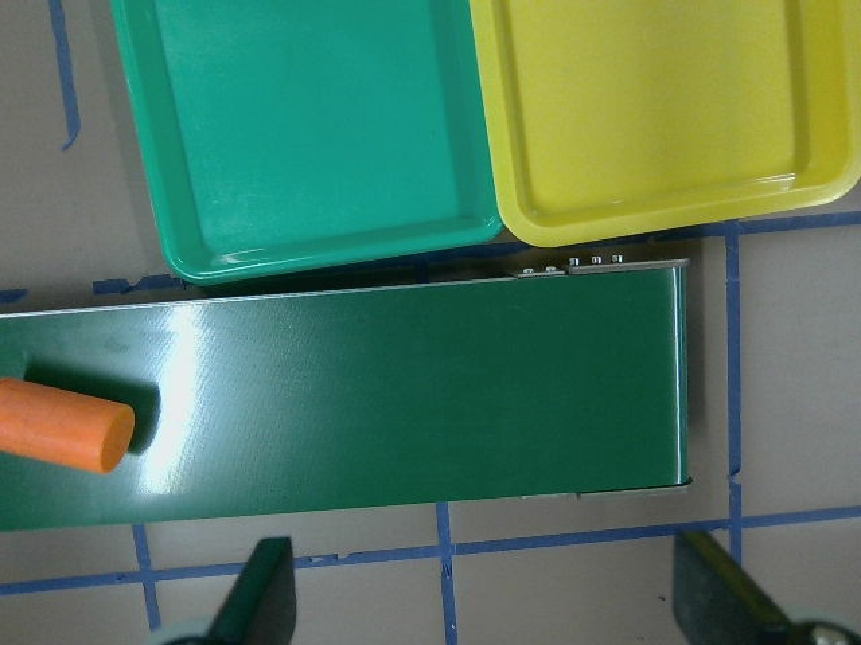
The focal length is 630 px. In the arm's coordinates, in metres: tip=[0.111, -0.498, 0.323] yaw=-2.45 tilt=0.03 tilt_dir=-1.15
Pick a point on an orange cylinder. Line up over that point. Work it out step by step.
Orange cylinder: pixel (49, 423)
Where the gripper would land: (450, 377)
Offset right in the picture ≈ -0.255 m
Offset up in the picture ≈ -0.020 m
Picture right, in the arm's axes = (cos(yaw), sin(yaw)) = (cos(-2.45), sin(-2.45)) = (-0.770, -0.638)
Picture up, in the arm's axes = (-sin(yaw), cos(yaw)) = (0.638, -0.770)
Move = offset right * picture right + offset up * picture up = -0.255 * (-0.770, -0.638) + (-0.020) * (0.638, -0.770) = (0.184, 0.178) m
Goal = tip + move = (0.111, -0.498) + (0.184, 0.178) = (0.295, -0.320) m
Length of the move = sqrt(0.184^2 + 0.178^2) = 0.256 m
Lined up before moving (within 0.02 m)? 0.256 >= 0.02, so no
